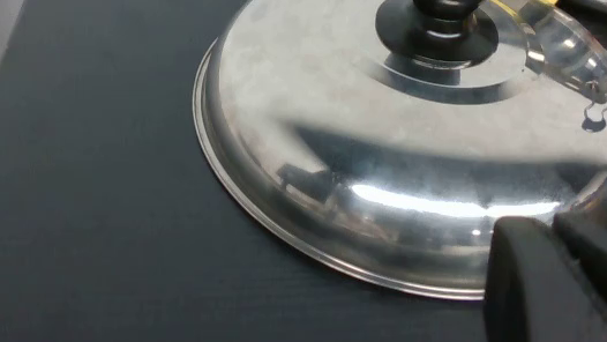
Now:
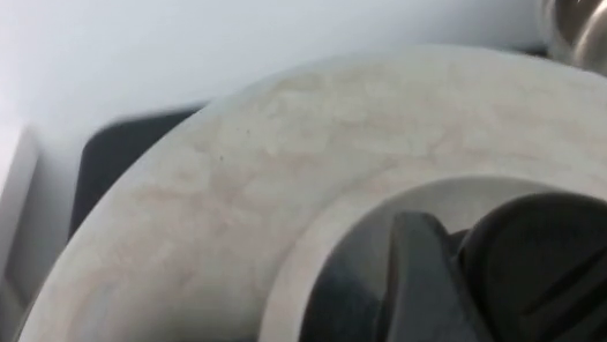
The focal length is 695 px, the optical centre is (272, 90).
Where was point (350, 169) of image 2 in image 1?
out of view
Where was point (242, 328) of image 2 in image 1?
out of view
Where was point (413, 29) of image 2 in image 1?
out of view
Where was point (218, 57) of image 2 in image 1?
out of view
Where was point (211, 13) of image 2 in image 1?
out of view
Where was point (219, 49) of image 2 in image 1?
out of view
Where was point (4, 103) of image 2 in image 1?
out of view
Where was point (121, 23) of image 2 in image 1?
out of view
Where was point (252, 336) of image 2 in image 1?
out of view
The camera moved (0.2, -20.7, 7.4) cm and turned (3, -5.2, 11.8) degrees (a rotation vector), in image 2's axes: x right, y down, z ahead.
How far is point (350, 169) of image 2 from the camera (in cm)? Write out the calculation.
Same point in image 1: out of view, so can't triangulate
Depth by eye ≈ 19.7 cm
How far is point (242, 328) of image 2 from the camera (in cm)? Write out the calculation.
Same point in image 1: out of view, so can't triangulate
Depth by eye ≈ 17.9 cm
